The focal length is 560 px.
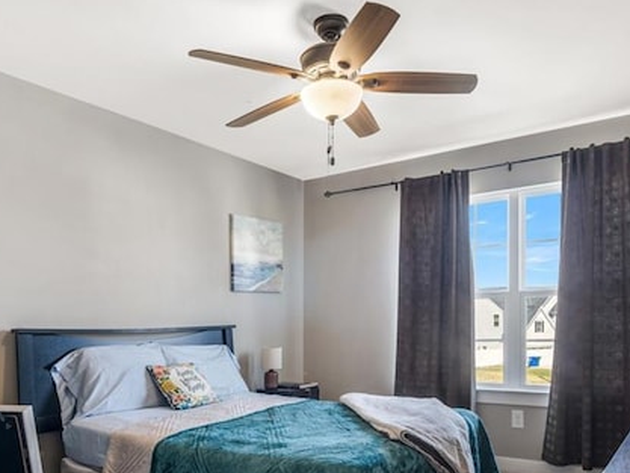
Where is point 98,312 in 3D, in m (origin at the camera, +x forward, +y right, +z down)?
(3.72, -1.42, 0.50)

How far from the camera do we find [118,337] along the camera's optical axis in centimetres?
375

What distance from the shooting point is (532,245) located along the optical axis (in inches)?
167

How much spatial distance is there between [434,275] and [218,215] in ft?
6.04

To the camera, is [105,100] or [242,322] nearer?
[105,100]

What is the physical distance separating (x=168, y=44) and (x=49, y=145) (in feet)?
3.85

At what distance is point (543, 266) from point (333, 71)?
101 inches

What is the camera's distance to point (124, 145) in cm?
399

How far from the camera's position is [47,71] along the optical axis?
10.8 feet

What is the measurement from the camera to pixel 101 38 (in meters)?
2.88

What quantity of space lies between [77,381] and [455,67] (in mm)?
2808

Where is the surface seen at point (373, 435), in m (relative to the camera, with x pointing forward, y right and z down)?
(2.60, 0.28, 0.96)

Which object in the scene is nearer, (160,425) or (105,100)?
(160,425)

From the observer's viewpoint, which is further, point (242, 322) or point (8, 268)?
point (242, 322)

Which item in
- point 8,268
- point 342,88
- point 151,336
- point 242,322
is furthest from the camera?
point 242,322

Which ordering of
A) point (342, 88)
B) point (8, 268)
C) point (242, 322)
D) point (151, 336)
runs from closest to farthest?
1. point (342, 88)
2. point (8, 268)
3. point (151, 336)
4. point (242, 322)

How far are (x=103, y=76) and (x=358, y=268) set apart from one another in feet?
8.81

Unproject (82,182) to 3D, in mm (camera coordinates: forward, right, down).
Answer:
(3715, -1506, -347)

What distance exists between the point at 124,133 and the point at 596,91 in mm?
3112

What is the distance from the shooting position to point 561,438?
3678 mm

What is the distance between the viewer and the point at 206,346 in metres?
4.11

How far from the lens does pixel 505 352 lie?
4262 millimetres

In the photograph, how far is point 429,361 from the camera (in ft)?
14.3
